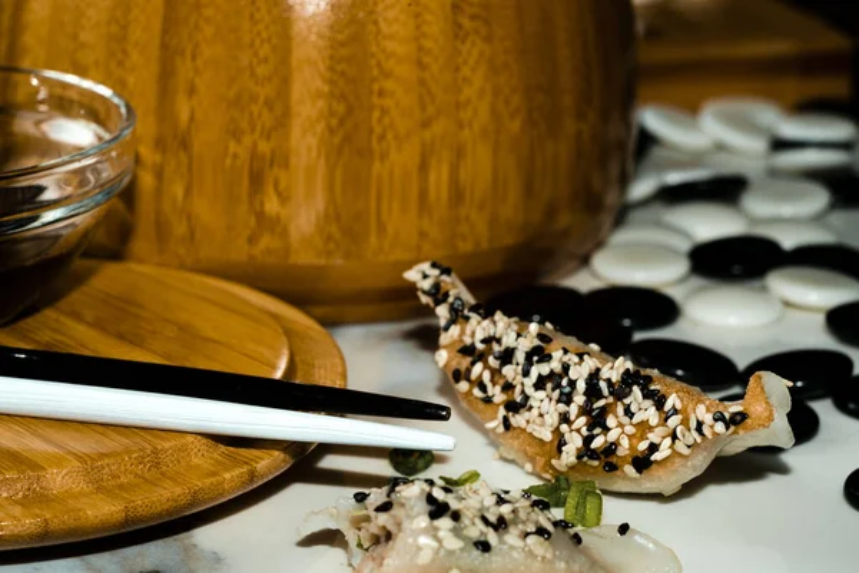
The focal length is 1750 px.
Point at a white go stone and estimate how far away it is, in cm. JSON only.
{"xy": [639, 265], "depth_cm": 40.5}
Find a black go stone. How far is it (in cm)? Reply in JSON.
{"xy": [806, 370], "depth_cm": 35.5}
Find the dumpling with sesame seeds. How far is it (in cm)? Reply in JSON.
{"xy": [587, 400], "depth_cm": 32.5}
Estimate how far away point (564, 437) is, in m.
0.322
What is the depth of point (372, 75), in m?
0.354
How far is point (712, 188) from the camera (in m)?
0.452
